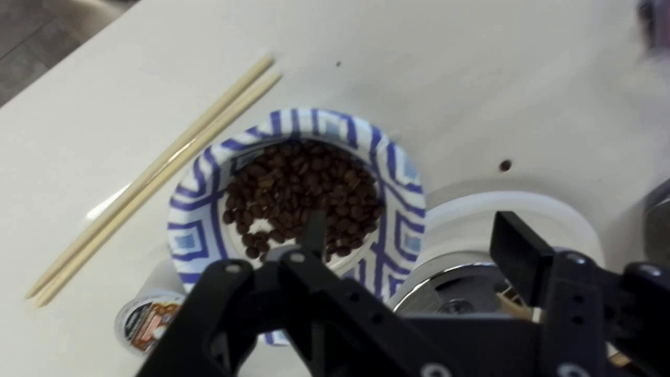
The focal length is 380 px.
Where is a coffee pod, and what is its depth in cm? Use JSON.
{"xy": [152, 322], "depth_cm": 22.1}
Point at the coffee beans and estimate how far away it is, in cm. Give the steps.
Pixel: (309, 184)
Edge pixels: (228, 197), (381, 202)
Span in pixels = √((381 − 228)² + (202 − 197)²) = 153 px
Physical span ≈ 9.7 cm
Distance = focal length × physical span / span in pixels = 380 × 9.7 / 153 = 24.1 cm
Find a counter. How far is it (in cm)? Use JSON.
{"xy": [460, 78], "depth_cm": 24.3}
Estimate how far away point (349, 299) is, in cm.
9.2
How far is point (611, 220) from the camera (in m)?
0.308
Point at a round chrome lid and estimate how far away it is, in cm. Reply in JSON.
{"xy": [455, 283], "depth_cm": 30.4}
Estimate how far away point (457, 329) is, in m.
0.092
